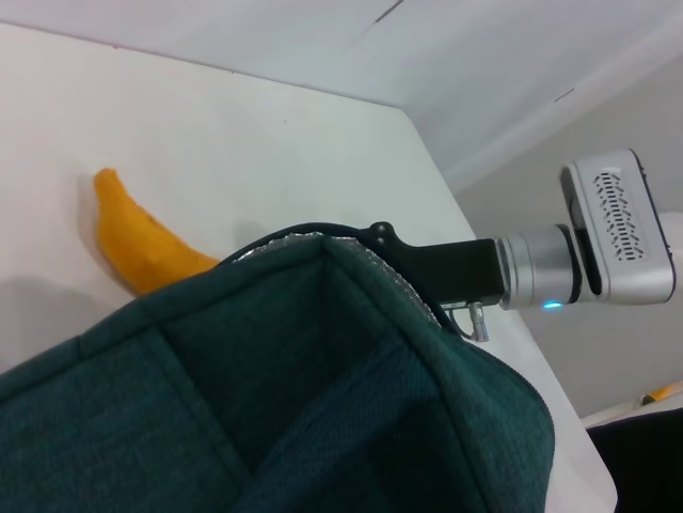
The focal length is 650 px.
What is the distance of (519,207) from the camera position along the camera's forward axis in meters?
1.35

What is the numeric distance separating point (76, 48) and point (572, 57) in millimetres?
744

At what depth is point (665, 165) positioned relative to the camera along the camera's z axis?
48.09 inches

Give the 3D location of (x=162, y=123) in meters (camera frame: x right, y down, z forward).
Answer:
(-0.121, -0.095, 0.458)

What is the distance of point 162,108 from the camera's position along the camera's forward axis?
1.532ft

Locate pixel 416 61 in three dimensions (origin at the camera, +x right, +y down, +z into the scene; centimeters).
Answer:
(9.0, -21.9, 72.1)

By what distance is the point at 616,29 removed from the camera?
35.77 inches

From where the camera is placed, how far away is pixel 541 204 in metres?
1.33

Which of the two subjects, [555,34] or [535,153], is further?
[535,153]

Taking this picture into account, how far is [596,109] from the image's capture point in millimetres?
1262

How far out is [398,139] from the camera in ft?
2.64

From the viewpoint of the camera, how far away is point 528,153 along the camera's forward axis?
133.3 centimetres

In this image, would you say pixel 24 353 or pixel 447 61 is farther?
pixel 447 61

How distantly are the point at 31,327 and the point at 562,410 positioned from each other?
0.65m

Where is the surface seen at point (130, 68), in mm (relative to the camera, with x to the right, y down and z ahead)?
(-143, -134, 460)

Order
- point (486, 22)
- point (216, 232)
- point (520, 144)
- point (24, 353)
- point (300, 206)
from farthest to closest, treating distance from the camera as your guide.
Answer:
1. point (520, 144)
2. point (486, 22)
3. point (300, 206)
4. point (216, 232)
5. point (24, 353)

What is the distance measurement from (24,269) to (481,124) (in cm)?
87.3

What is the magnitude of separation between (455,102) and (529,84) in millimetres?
152

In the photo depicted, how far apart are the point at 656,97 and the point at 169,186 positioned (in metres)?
1.08

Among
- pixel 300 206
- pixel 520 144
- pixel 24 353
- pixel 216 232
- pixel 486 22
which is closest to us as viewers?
pixel 24 353

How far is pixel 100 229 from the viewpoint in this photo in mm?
360

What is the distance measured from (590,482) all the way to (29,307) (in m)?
0.65

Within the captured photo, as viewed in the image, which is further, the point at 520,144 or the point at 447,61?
the point at 520,144
